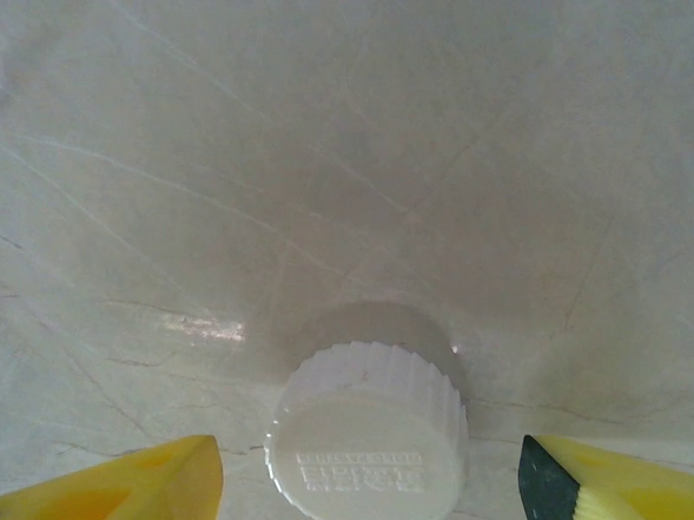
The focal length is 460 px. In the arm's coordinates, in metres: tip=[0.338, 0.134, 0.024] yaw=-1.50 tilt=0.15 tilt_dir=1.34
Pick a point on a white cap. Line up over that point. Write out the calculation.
White cap: at (369, 443)
Spot straight below the gripper: (370, 459)
Offset right in the picture ≈ -0.001 m
Offset up in the picture ≈ 0.005 m
Picture right, in the arm's axes = (cos(yaw), sin(yaw)) = (cos(-1.50), sin(-1.50)) = (0.071, -0.997)
Picture up, in the arm's axes = (-sin(yaw), cos(yaw)) = (0.997, 0.071)
Move = offset right × picture right + offset up × picture up = -0.001 × (0.071, -0.997) + 0.005 × (0.997, 0.071) = (0.005, 0.001) m
Goal = tip + move = (0.338, 0.134) + (0.005, 0.001) = (0.343, 0.135) m
Distance to move = √(0.005² + 0.001²) = 0.005 m
Lined up already (within 0.02 m)? 0.005 < 0.02, so yes
